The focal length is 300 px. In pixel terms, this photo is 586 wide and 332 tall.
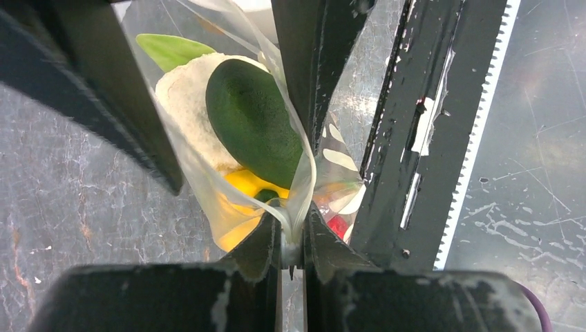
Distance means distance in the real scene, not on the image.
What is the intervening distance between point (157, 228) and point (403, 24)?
1.353ft

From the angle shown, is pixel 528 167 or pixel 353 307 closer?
pixel 353 307

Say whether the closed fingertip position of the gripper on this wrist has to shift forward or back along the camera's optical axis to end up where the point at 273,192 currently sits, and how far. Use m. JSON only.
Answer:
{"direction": "forward", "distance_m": 0.045}

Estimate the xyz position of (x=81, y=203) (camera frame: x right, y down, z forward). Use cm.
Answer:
(-29.0, 4.8, 39.7)

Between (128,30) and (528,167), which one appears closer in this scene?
(528,167)

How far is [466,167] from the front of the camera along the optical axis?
1.210ft

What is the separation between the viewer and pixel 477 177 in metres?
0.368

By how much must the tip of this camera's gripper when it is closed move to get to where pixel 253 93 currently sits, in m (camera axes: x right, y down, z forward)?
(-0.024, -0.060, 0.021)

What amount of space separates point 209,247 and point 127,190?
0.134 m

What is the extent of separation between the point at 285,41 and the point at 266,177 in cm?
8.7

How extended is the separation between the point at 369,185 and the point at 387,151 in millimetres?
49

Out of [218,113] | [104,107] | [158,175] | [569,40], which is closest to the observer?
[104,107]

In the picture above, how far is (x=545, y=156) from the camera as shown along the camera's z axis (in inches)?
14.31

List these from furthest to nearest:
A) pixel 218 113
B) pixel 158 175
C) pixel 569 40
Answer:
pixel 569 40, pixel 218 113, pixel 158 175

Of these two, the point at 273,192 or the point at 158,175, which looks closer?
the point at 158,175

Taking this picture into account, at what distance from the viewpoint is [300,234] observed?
10.5 centimetres

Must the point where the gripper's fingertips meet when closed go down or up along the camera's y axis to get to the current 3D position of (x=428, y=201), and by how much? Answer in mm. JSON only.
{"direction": "down", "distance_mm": 25}

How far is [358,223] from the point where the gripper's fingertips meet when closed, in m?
0.247

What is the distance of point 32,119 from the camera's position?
0.399m

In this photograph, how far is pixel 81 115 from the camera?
79 mm

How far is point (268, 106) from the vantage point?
0.170 metres

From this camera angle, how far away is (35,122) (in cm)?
39.9

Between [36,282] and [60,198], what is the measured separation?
4.67 inches

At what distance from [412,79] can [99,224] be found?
1.476ft

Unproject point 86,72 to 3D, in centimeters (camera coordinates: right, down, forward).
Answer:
(-5.0, -2.2, 7.0)

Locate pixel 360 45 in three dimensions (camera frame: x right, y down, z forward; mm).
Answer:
(79, -154, 377)

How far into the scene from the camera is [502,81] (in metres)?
0.367
